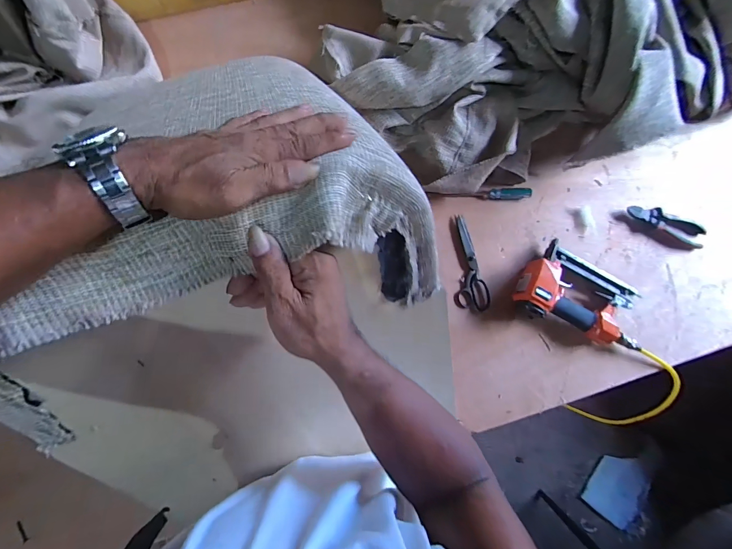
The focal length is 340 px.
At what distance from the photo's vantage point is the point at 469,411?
0.66 metres

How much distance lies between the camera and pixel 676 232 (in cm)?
71.3

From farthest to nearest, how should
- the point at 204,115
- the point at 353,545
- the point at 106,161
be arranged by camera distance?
the point at 204,115, the point at 353,545, the point at 106,161

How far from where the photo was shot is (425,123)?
26.16 inches

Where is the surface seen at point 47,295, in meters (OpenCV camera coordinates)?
(-0.246, 0.016, 0.262)

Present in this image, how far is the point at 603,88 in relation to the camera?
0.59 m

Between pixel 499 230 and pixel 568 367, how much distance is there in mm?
296

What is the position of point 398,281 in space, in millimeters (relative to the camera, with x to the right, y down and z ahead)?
(37, 8, 388)

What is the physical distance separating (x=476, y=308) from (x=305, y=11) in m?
0.73

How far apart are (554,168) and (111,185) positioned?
768 millimetres

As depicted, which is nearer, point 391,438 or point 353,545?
point 353,545

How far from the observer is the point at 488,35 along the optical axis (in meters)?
0.61

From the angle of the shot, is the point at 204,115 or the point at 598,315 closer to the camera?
the point at 204,115

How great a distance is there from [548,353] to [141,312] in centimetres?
68.0

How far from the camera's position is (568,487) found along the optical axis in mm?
1288

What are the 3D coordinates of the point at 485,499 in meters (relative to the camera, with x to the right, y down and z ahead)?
(0.111, 0.207, 0.323)

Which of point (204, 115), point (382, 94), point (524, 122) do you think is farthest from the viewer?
point (524, 122)

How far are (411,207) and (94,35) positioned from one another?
708mm

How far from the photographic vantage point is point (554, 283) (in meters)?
0.64

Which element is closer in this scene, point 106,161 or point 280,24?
point 106,161

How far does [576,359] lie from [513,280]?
192 mm

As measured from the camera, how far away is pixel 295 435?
53.9 centimetres

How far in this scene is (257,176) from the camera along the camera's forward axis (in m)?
0.25
